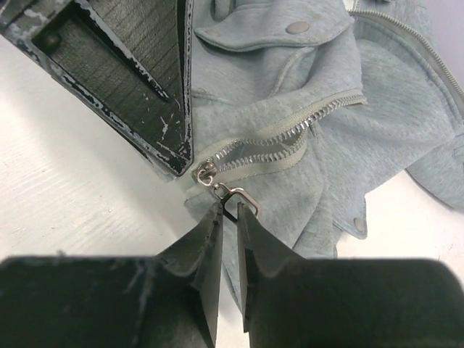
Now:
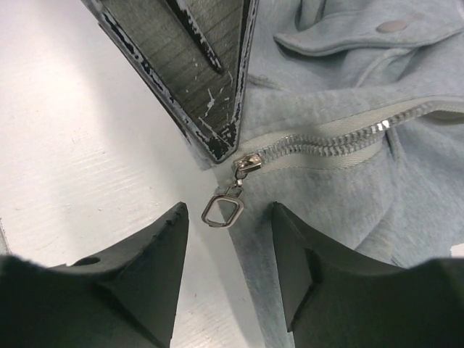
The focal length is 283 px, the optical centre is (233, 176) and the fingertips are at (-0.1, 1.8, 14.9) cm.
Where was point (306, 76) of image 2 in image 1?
[233, 72]
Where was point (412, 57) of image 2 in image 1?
[316, 51]
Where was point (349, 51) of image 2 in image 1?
[266, 49]
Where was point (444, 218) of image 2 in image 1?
[356, 174]
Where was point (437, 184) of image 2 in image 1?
[348, 147]
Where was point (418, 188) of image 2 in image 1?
[335, 153]
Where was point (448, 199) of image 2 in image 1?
[357, 157]
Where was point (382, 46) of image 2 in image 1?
[293, 45]
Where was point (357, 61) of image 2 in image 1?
[275, 60]
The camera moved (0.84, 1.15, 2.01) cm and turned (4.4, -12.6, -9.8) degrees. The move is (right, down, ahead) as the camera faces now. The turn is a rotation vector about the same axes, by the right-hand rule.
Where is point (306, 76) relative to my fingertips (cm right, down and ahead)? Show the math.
In image 1: (233, 72)
Lens distortion: small
With the camera's turn undone = (233, 72) rotated by (-4.4, 12.6, 9.8) degrees = (311, 100)
Shift in y = 100 - 76 = 24 px
Pixels from centre = 100 - 176 = -76 px
Depth = (focal length · move down - pixels from centre · move ahead) / shift = (283 · 1.15 - (-76) · 2.01) / 24 = (325.45 - (-152.76)) / 24 = 478.21 / 24 = 19.9 cm
Right of the camera = (x - centre x) · depth / focal length = (306 - 233) · 19.9 / 283 = 5.1 cm
Down from the camera = (y - centre y) · depth / focal length = (76 - 176) · 19.9 / 283 = -7.0 cm
From the fingertips = (right, down, depth) - fingertips = (5.1, -7.0, 19.9) - (-0.1, 1.8, 14.9) = (5.2, -8.8, 5.0) cm
Between the fingers? no
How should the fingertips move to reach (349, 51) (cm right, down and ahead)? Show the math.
In image 1: (266, 49)
Lens distortion: small
With the camera's turn undone = (266, 49) rotated by (-4.4, 12.6, 9.8) degrees = (350, 81)
Shift in y = 81 - 51 = 30 px
Pixels from centre = 81 - 176 = -95 px
Depth = (focal length · move down - pixels from centre · move ahead) / shift = (283 · 1.15 - (-95) · 2.01) / 30 = (325.45 - (-190.95)) / 30 = 516.4 / 30 = 17.2 cm
Right of the camera = (x - centre x) · depth / focal length = (349 - 233) · 17.2 / 283 = 7.1 cm
Down from the camera = (y - centre y) · depth / focal length = (51 - 176) · 17.2 / 283 = -7.6 cm
From the fingertips = (right, down, depth) - fingertips = (7.1, -7.6, 17.2) - (-0.1, 1.8, 14.9) = (7.2, -9.4, 2.3) cm
Between the fingers? no
